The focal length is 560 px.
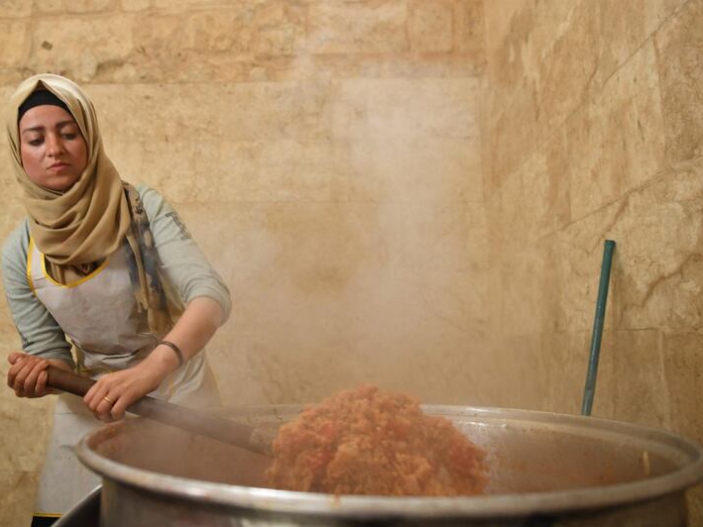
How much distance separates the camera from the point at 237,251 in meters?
3.16

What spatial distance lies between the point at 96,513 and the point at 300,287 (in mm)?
2279

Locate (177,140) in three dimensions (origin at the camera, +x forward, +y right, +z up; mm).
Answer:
(3252, -998, 711)

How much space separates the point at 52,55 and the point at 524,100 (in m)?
2.73

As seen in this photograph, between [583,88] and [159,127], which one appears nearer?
[583,88]

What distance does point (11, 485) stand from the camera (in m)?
3.10

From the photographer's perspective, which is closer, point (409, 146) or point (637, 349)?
point (637, 349)

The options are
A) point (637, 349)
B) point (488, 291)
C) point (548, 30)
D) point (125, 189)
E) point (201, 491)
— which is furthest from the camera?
point (488, 291)

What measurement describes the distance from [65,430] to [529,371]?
5.71 ft

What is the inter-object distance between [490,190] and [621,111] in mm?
1487

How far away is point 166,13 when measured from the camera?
10.9ft

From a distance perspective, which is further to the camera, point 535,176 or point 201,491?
point 535,176

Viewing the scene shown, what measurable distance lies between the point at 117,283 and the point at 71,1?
257cm

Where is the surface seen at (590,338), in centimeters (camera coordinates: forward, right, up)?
(174, 75, -23)

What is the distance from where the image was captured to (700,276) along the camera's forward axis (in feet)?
3.96

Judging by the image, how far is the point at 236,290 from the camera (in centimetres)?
313

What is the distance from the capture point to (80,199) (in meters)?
1.73

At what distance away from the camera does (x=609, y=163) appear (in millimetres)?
1632

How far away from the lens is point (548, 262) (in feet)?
7.06

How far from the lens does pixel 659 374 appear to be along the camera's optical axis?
1355 millimetres

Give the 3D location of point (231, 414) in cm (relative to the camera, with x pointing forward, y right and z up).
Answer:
(113, -24, -30)

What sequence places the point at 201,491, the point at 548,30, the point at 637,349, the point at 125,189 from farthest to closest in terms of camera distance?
the point at 548,30
the point at 125,189
the point at 637,349
the point at 201,491

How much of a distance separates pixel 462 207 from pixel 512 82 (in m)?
0.76
